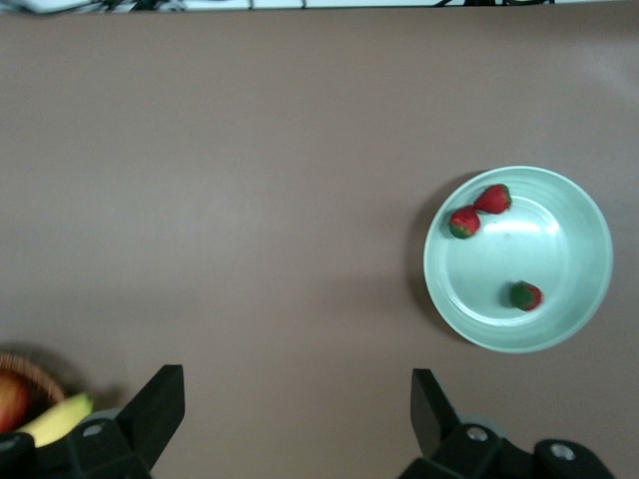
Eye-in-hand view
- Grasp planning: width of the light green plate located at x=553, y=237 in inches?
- around 7.8 inches
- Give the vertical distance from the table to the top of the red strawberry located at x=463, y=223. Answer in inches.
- around 1.3 inches
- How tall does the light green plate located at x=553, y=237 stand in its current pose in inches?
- around 1.0 inches
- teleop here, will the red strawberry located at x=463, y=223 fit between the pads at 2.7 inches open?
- yes
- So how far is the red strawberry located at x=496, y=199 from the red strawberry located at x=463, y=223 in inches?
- around 1.7 inches
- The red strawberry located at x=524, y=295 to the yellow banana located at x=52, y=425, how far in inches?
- around 19.6 inches
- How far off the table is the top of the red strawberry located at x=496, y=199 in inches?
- around 1.2 inches
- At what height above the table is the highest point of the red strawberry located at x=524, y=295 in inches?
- around 1.3 inches
